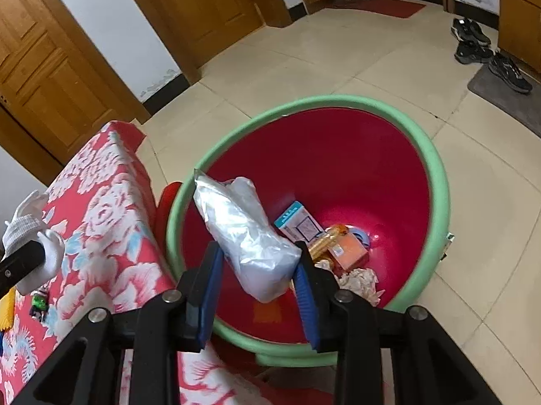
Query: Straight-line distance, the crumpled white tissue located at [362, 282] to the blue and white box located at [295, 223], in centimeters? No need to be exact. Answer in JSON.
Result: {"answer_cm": 13}
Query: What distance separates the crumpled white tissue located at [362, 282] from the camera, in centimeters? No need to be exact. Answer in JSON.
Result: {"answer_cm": 32}
